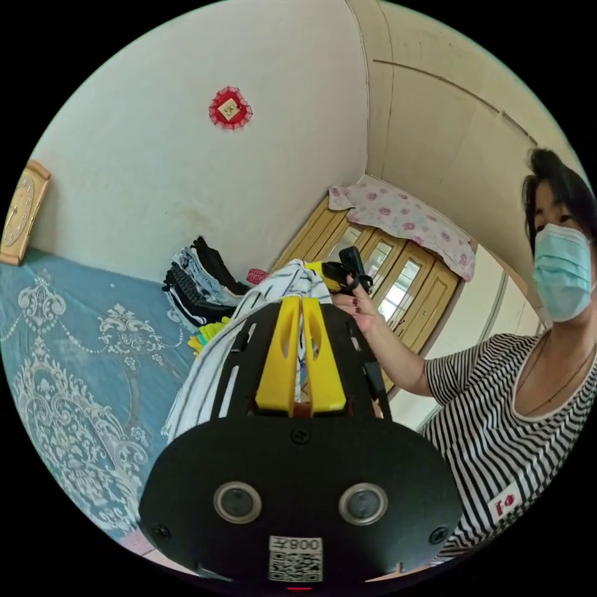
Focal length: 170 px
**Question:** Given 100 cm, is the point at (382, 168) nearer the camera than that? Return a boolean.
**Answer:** False

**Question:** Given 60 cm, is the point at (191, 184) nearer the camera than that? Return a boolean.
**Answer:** False

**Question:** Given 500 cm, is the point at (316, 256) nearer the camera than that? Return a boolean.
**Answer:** True

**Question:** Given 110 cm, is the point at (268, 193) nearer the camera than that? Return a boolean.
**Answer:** False

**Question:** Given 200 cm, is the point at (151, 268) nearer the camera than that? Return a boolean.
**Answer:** True

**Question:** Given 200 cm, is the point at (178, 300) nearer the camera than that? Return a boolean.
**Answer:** True

